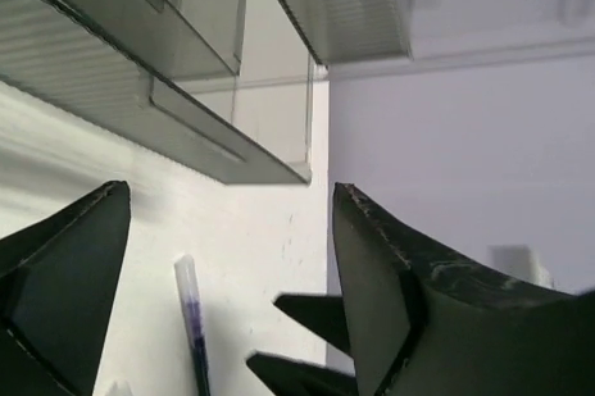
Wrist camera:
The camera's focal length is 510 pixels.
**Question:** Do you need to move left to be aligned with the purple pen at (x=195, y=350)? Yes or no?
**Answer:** yes

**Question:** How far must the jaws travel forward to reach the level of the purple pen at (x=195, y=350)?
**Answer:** 1.0 inches

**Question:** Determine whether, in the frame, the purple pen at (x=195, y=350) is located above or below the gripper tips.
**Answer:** below

